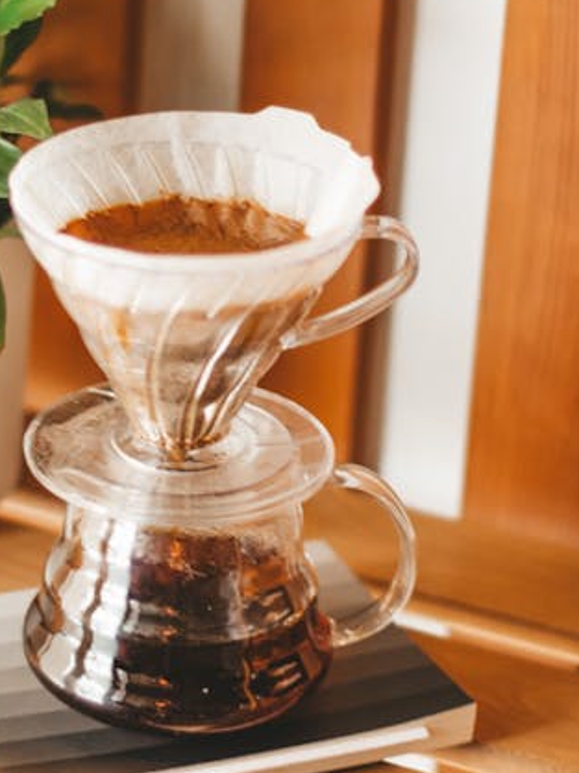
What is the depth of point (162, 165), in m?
0.840
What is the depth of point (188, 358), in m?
0.842
